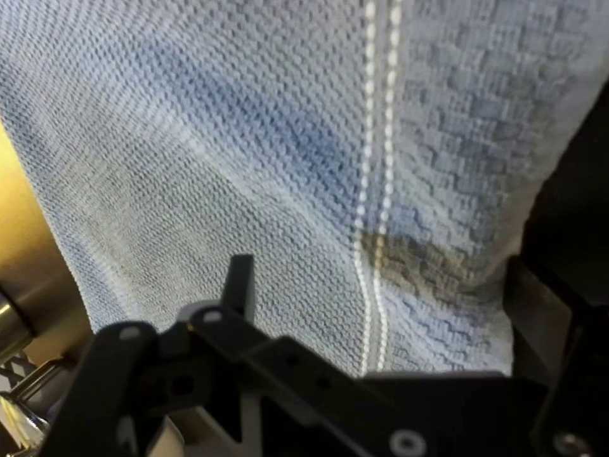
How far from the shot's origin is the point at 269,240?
0.744 feet

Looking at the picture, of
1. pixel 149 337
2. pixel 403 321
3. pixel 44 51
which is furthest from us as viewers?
pixel 44 51

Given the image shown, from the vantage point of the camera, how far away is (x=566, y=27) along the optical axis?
0.364 ft

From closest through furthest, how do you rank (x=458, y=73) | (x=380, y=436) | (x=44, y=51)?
1. (x=380, y=436)
2. (x=458, y=73)
3. (x=44, y=51)

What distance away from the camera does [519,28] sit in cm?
11.5

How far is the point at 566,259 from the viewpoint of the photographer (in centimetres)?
15.7

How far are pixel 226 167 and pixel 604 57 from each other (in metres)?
0.145

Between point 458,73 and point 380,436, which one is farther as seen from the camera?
point 458,73

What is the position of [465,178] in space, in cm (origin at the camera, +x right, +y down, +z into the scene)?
(4.8, -1.5, 14.0)

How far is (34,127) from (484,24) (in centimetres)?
28.8

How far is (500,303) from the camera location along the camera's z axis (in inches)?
6.59

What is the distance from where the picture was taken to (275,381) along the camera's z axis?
0.086m

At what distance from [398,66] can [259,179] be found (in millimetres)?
80

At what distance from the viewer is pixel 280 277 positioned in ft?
0.787

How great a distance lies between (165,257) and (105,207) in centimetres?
5.5

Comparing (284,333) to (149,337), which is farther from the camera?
(284,333)

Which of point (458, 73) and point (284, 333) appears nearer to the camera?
point (458, 73)

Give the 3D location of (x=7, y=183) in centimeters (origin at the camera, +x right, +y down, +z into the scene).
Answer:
(-26.6, -4.1, 41.3)

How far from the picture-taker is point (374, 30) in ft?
0.450

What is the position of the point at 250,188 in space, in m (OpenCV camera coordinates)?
(-0.024, -0.018, 0.210)

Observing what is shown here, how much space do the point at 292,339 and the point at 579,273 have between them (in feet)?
0.365

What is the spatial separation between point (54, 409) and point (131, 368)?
62.4cm

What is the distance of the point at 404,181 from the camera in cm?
15.4
